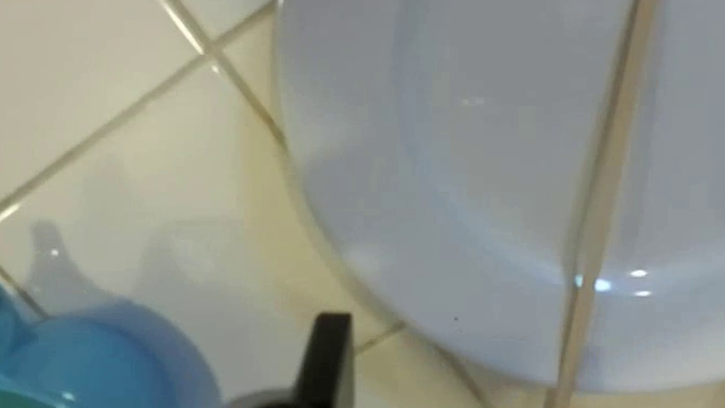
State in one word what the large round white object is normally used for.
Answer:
Eating
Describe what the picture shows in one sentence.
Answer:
A close view from above shows a large white plate with a thin tan stick across it on a white tiled surface, with a shiny blue object and a dark, blurry piece at the lower left.
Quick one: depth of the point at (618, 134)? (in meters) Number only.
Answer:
0.238
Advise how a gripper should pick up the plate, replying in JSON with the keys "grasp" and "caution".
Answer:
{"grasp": "pinch the rim from the side", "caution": "clear the thin stick lying across it first and keep it level"}
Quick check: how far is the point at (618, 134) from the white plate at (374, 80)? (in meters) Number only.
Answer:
0.077
